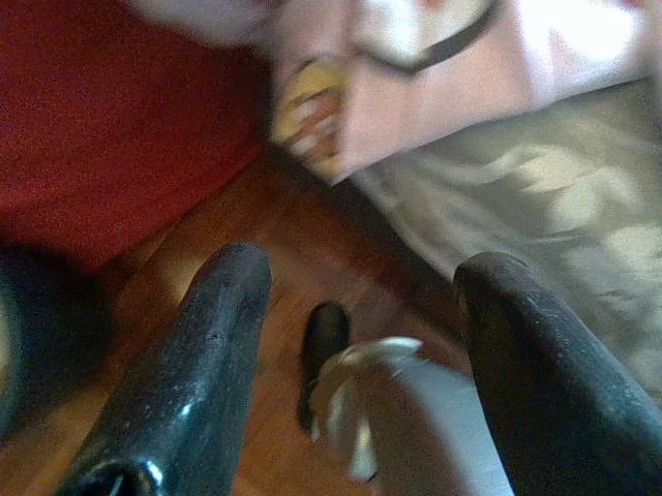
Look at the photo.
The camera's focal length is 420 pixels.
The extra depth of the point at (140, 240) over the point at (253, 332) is 0.557m.
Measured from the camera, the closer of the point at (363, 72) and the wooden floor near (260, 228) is the point at (363, 72).
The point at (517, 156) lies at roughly 0.296m from the camera.
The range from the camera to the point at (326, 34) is 0.263m.
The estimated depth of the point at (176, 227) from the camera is 0.663m.
